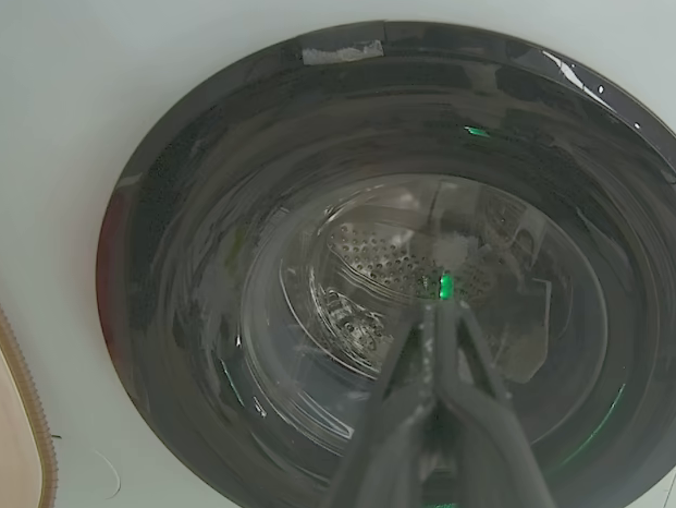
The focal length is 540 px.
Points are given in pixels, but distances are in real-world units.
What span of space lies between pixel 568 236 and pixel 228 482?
390 mm

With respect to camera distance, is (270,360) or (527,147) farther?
(270,360)

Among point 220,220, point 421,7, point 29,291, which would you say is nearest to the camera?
point 421,7

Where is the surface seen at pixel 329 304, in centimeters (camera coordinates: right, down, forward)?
(-0.7, 4.8, 51.5)

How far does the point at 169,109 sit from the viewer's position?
37.7 centimetres

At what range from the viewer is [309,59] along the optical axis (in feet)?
1.098

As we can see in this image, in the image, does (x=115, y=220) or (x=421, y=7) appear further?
(x=115, y=220)

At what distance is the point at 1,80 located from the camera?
435 millimetres

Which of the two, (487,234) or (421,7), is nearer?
(421,7)

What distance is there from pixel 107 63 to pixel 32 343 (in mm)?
297

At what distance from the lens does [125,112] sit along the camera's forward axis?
1.372 ft

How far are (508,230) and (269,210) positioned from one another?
0.612ft

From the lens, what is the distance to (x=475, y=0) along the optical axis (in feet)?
1.057

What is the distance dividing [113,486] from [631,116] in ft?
2.184

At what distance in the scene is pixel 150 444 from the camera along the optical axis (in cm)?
60.3

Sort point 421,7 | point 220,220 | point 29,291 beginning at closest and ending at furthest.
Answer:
point 421,7 < point 220,220 < point 29,291

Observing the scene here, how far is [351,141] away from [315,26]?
7.3 centimetres

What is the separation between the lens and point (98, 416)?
598mm

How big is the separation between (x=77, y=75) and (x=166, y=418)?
28.3 centimetres

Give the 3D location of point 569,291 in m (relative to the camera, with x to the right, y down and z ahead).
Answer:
(0.186, 0.030, 0.408)

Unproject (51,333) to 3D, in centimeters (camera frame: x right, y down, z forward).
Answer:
(-26.1, 7.4, 54.9)

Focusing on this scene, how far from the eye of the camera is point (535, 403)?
18.61 inches

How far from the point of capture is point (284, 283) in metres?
0.492
